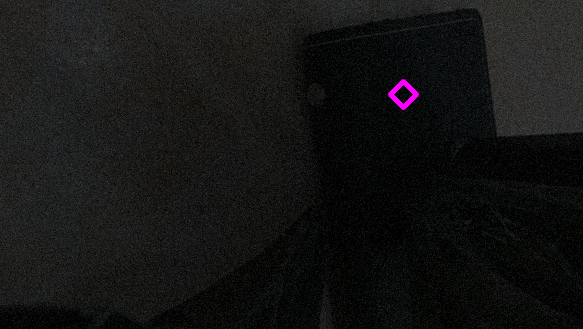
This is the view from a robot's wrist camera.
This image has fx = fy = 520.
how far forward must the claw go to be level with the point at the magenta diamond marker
30 mm

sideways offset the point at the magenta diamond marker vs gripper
right: 12 mm

